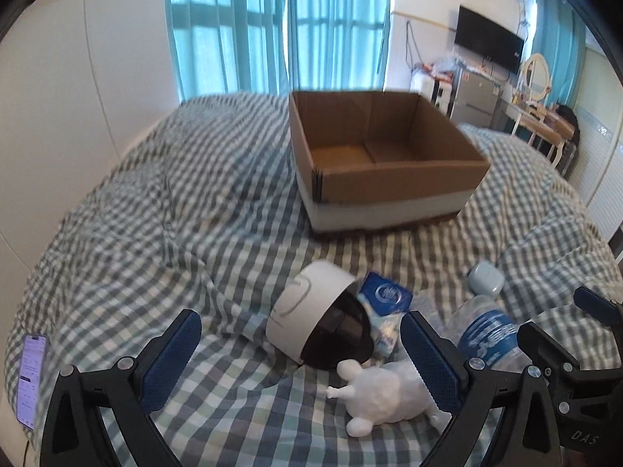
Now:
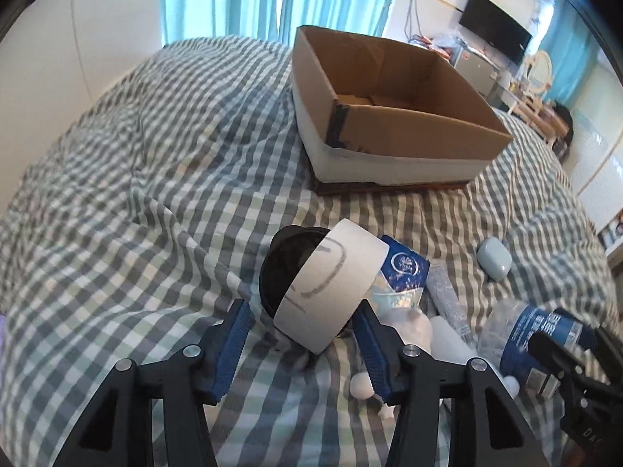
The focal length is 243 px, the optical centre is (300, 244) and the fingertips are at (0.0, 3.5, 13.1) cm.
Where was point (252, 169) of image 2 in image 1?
[261, 224]
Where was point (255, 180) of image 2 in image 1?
[263, 232]
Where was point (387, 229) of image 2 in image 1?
[375, 266]
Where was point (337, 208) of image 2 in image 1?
[333, 251]
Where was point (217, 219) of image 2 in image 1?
[233, 264]
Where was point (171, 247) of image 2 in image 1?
[196, 288]
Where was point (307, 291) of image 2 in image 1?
[283, 312]
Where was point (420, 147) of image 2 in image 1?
[395, 194]
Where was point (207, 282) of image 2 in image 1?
[219, 313]
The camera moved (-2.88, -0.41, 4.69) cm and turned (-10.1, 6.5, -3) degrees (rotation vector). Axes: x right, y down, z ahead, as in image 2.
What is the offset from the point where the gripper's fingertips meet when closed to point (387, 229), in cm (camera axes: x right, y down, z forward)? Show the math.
Match in image 1: (375, 266)
Lens distortion: small
Corrected for the turn = (375, 266) rotated by (10.1, -6.5, 3) degrees = (345, 226)
Shift in x = 345 - 387 = -42 px
Pixels from centre = 345 - 300 = 45 px
Depth = (focal length * move right - pixels from centre * move ahead) / shift = (243 * (-2.88) - 45 * 4.69) / (-42) = (-699.84 - 211.05) / (-42) = -910.89 / (-42) = 21.7 cm
Right of the camera: about 8.2 cm
Down from the camera: about -1.4 cm
From the fingertips = (right, down, depth) - fingertips = (8.2, -1.4, 21.7) - (0.0, 3.5, 13.1) = (8.2, -4.9, 8.6) cm
Between the fingers? no
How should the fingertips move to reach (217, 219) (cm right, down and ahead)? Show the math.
Match in image 1: (233, 264)
Lens distortion: too large to triangulate
Depth: about 18.0 cm
Right of the camera: about -6.4 cm
Down from the camera: about -1.9 cm
From the fingertips = (right, down, depth) - fingertips = (-6.4, -1.9, 18.0) - (0.0, 3.5, 13.1) = (-6.4, -5.4, 4.9) cm
Between the fingers? no
